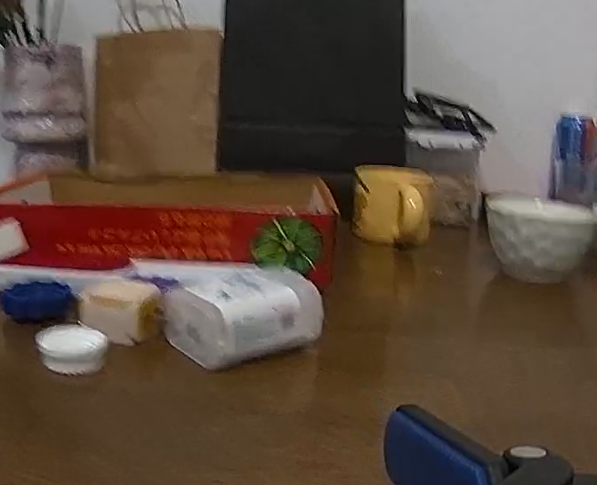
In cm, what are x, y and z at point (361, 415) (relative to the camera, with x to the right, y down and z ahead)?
(3.6, 9.4, 35.5)

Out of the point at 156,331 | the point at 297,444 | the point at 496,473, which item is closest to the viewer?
the point at 496,473

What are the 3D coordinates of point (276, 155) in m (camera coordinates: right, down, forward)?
(-0.029, -0.120, 0.906)

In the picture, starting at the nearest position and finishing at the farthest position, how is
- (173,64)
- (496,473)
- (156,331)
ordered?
1. (496,473)
2. (156,331)
3. (173,64)

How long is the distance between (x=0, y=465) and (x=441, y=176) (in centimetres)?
74.2

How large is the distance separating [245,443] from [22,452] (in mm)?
110

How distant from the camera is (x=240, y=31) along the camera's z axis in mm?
881

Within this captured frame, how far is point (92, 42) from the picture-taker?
0.999m

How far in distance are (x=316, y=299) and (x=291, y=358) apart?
4.1cm

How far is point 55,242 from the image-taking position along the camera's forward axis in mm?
549

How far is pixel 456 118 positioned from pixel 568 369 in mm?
530

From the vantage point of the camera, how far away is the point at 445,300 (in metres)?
0.572

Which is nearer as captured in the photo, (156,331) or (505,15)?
(156,331)

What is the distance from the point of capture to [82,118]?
96.2cm

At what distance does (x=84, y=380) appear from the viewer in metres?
0.372

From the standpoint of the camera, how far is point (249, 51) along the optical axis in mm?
885

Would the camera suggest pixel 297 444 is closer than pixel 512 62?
Yes

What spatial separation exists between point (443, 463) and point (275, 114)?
2.680 ft

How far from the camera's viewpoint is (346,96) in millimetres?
881

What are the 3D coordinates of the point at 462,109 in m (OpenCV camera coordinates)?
(0.244, -0.192, 0.942)

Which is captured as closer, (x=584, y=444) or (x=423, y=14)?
(x=584, y=444)

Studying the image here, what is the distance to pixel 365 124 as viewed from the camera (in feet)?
2.903

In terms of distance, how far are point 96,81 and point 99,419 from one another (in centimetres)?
76.9
